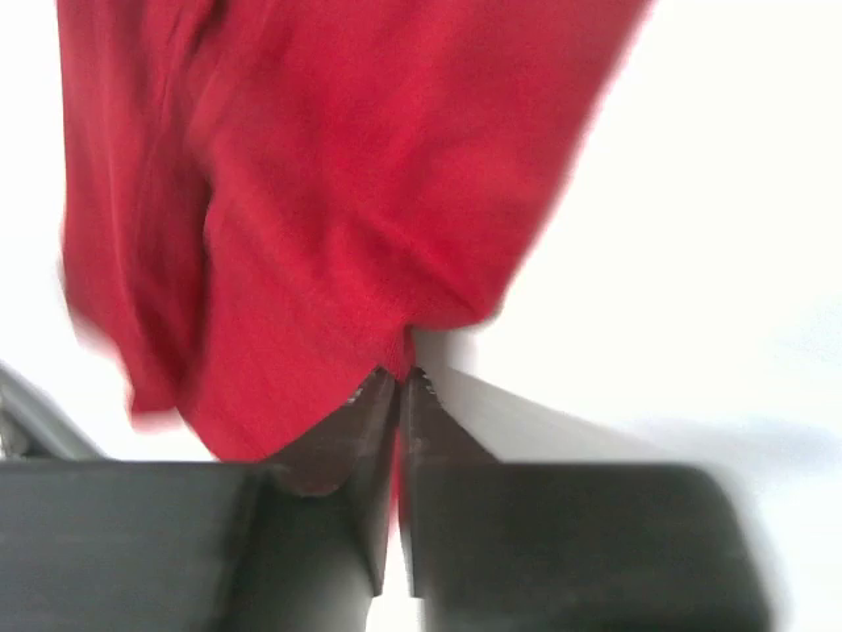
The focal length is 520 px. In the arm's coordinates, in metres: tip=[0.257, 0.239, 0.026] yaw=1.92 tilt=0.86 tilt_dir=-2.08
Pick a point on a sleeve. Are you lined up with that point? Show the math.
Sleeve: at (384, 144)
Going straight down, the gripper lands at: (424, 369)
Gap right in the image: about -0.011 m
Gap up in the image: about 0.067 m
Image right, in the arm's axes = (cos(yaw), sin(yaw)) = (cos(1.92), sin(1.92)) = (-0.342, 0.940)
Image up, in the arm's axes = (-sin(yaw), cos(yaw)) = (-0.940, -0.342)
Move = gap right * image right + gap up * image up = -0.011 * (-0.342, 0.940) + 0.067 * (-0.940, -0.342) = (-0.059, -0.033) m
New position = tip + move = (0.257, 0.239) + (-0.059, -0.033) = (0.198, 0.206) m
Distance to move = sqrt((-0.059)^2 + (-0.033)^2) = 0.068 m
Lined up (within 0.02 m)? 0.068 >= 0.02, so no
